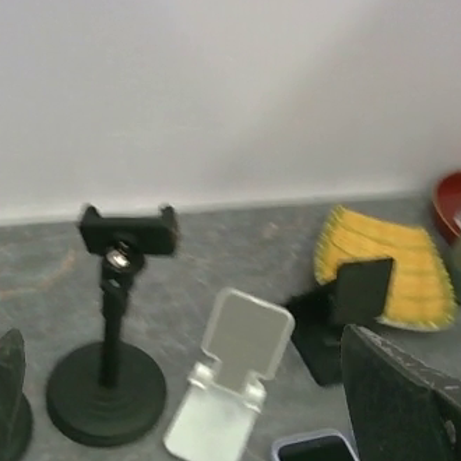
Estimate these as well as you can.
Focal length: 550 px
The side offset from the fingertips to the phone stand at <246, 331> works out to 52 mm right.
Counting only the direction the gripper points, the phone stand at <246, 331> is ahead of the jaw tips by 178 mm.
